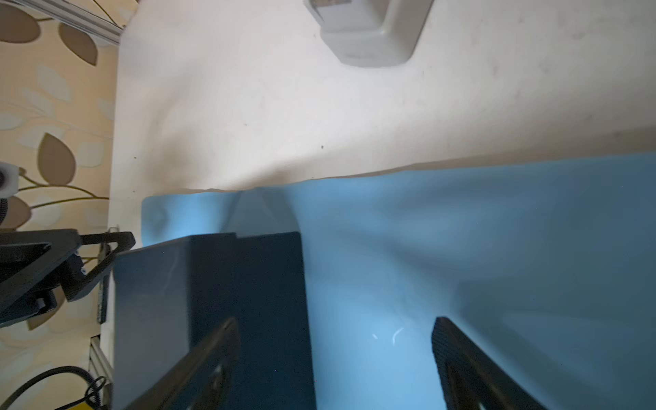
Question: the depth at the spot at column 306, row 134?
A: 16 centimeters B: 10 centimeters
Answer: A: 16 centimeters

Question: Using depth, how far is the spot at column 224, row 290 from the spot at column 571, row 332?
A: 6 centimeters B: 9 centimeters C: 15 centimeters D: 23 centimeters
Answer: C: 15 centimeters

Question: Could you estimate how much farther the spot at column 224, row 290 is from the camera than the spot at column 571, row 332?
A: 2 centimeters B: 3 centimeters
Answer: B: 3 centimeters

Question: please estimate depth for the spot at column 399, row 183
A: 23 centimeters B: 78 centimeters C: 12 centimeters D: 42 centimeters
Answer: C: 12 centimeters

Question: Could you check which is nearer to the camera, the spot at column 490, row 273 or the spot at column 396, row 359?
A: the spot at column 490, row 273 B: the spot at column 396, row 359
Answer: A: the spot at column 490, row 273

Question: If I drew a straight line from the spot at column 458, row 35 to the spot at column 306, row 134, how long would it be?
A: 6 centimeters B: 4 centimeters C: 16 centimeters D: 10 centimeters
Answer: D: 10 centimeters

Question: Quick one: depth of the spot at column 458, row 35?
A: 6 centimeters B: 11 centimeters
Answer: B: 11 centimeters

